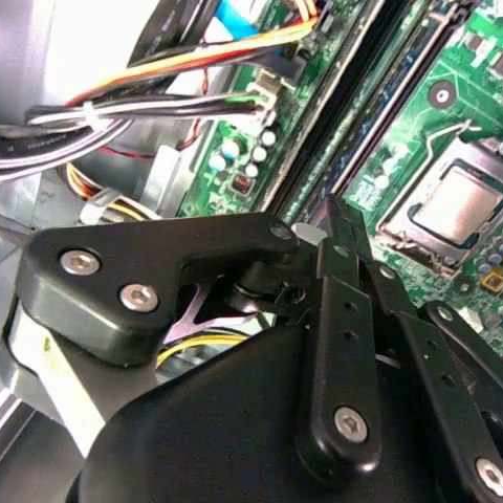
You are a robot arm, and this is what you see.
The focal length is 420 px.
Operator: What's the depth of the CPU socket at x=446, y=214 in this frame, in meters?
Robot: about 0.202 meters
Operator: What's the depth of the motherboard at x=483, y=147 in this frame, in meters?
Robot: about 0.185 meters
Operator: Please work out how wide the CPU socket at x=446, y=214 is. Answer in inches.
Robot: about 2.6 inches
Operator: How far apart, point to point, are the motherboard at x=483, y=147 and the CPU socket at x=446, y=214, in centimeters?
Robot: about 3.5 centimeters
